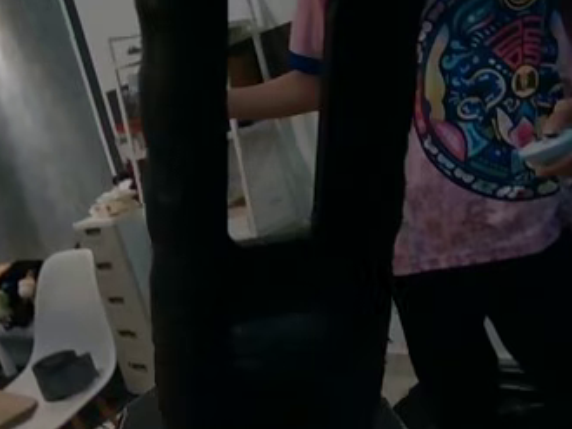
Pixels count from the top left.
1. Taking depth into account, what's the distance between the spot at 515,61 and the spot at 548,7, in mm?
about 83 millimetres
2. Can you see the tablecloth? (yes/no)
no
